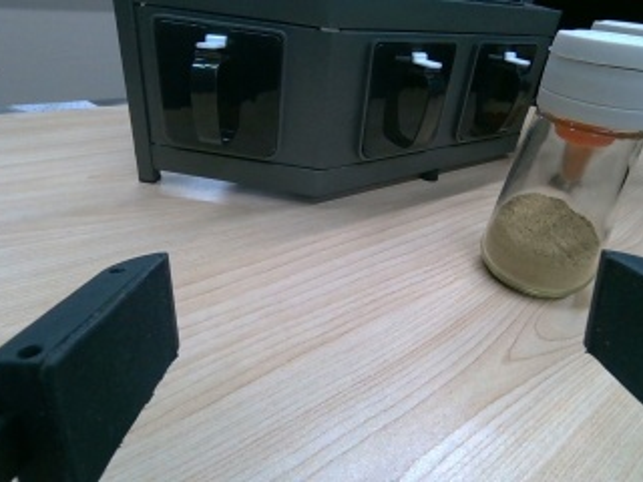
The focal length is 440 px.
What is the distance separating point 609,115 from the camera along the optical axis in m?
0.223

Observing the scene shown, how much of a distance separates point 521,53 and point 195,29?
0.293 metres

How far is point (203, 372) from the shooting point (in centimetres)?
19.1

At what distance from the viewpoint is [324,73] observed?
0.289 meters

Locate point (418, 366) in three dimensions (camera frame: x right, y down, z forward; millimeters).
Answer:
(46, 60, 205)

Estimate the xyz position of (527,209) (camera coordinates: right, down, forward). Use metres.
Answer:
(0.120, -0.018, 0.251)

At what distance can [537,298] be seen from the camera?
26.5cm

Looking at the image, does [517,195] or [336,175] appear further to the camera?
[336,175]

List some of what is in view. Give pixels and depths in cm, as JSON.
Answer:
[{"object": "tan-spice jar", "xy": [579, 155], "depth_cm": 23.3}, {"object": "dark rack", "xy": [330, 91], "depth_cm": 29.6}]

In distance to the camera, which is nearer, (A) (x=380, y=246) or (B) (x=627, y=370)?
(B) (x=627, y=370)

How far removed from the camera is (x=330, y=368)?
0.200m

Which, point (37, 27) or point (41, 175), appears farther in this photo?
point (37, 27)

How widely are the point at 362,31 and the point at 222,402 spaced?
240 millimetres

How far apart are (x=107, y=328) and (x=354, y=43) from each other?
0.878ft

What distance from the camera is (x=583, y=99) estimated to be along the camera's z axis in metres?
0.223

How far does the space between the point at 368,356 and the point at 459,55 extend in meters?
0.266

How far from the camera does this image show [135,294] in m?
0.077

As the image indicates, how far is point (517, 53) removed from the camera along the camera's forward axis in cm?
39.3
